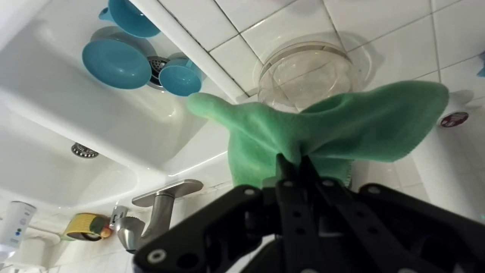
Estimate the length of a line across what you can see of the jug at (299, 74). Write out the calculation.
Physical size ~ 14.6 cm
Edges: (258, 90), (348, 57)
Apparent size = sqrt((348 - 258)**2 + (90 - 57)**2) = 96 px
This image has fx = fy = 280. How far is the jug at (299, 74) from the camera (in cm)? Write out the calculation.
Distance from the camera = focal length * physical size / apparent size = 280 * 14.6 / 96 = 42.6 cm
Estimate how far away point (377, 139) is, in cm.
16.8
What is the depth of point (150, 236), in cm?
71.0
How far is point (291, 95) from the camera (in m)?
0.476
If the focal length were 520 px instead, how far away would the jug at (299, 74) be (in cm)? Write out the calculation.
Distance from the camera = focal length * physical size / apparent size = 520 * 14.6 / 96 = 79.1 cm
